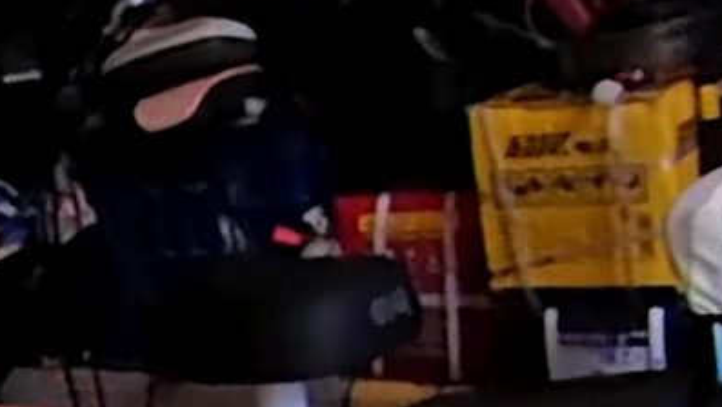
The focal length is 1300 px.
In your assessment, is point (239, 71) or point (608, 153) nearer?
point (608, 153)

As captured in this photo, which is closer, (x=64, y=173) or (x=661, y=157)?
(x=661, y=157)

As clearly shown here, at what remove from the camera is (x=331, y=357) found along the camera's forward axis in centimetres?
114.0

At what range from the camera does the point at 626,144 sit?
1.264m

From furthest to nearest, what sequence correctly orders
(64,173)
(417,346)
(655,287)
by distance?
(64,173), (417,346), (655,287)

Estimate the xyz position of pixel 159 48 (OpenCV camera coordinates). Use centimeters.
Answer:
(-24.0, -18.5, 154.7)

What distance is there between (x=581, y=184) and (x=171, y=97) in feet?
1.622

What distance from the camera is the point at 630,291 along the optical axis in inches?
49.70

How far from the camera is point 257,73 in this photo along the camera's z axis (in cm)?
153.6

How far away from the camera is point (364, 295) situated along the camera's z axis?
3.918 feet

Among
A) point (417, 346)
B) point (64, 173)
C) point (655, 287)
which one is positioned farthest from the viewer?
point (64, 173)

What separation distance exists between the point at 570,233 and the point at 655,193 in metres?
0.092

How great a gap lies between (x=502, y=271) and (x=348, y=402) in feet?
0.909

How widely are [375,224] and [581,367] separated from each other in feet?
0.993

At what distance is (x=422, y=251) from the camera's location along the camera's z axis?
1.440 meters

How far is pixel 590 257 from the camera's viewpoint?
1289 mm

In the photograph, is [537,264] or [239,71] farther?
[239,71]

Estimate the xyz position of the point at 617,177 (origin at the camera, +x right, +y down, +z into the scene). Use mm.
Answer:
(249, -26, 1265)

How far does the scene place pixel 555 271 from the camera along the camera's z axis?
4.261 feet

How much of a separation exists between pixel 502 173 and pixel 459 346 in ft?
0.769

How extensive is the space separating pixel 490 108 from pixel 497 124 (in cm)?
1.8

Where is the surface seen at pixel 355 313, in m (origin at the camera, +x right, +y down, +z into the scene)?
(-0.005, 0.098, 1.158)

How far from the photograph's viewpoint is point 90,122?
1536 mm
